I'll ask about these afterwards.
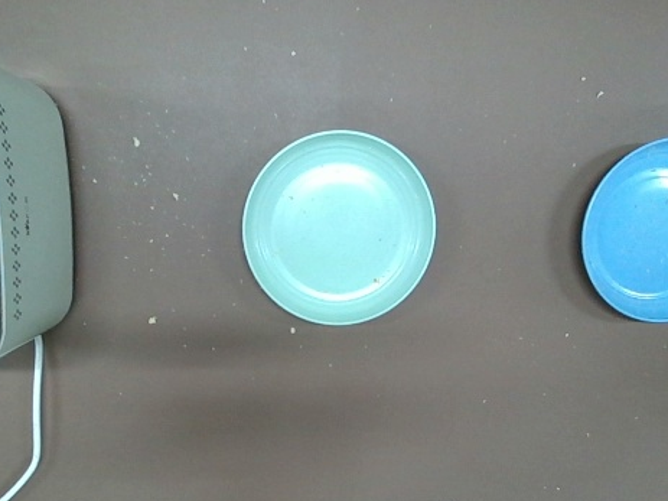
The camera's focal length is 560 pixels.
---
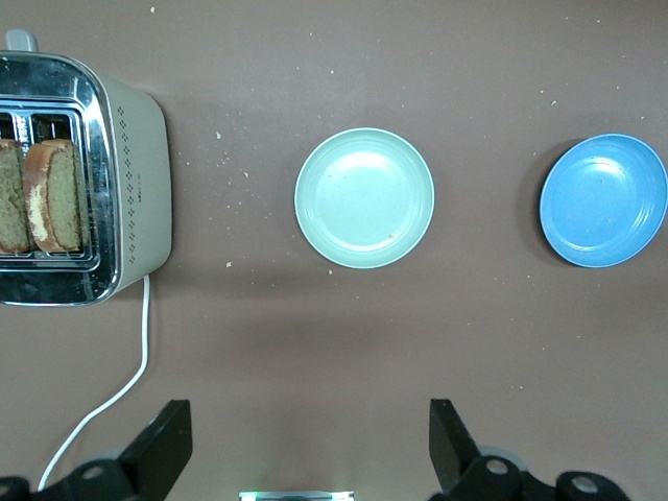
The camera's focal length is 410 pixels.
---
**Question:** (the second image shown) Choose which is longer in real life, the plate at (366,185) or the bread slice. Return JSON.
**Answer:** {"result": "plate"}

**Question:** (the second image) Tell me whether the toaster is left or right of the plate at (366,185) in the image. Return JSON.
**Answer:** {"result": "left"}

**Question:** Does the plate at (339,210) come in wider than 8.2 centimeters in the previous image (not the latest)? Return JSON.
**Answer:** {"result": true}

